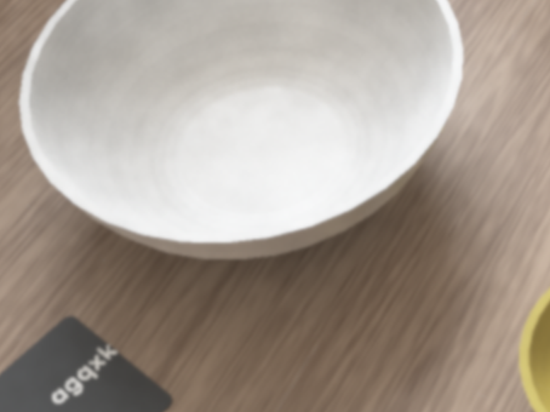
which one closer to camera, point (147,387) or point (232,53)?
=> point (147,387)
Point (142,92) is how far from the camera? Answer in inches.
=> about 19.7 in
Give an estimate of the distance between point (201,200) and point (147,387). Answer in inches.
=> about 3.0 in
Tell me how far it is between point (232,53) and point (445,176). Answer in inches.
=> about 4.0 in
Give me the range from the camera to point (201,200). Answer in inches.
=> about 18.7 in
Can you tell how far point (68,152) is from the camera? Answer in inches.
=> about 18.2 in
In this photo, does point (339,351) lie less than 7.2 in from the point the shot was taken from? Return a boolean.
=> false
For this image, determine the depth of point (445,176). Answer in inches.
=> about 18.6 in
